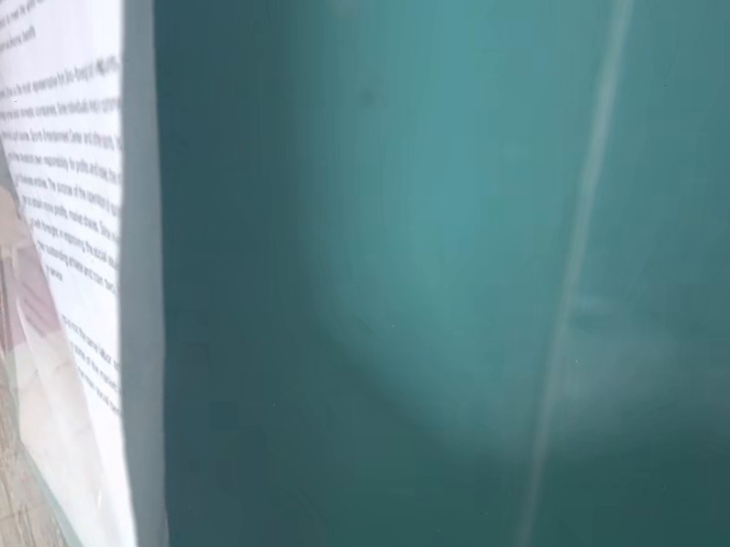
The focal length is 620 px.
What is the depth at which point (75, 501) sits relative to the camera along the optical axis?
20.0 centimetres

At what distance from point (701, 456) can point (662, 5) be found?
0.094ft

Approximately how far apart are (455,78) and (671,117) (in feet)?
0.054

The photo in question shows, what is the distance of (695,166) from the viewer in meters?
0.050

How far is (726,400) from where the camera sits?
5.2 cm

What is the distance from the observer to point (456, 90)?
60 mm

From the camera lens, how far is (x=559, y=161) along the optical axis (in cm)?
5.5

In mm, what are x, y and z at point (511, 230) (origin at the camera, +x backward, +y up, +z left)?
(-59, 3, -11)

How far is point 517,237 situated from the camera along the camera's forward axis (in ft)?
0.195

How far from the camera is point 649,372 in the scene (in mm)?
55

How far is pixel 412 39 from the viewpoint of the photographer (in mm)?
61

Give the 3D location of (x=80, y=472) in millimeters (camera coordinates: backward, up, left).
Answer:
(-183, -61, 90)

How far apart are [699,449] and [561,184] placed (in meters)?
0.019

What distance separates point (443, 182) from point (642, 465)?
0.026 m

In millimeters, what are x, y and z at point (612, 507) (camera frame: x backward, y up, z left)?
(-59, -17, -18)

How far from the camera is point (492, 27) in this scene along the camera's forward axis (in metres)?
0.056

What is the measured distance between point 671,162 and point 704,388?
0.014 m
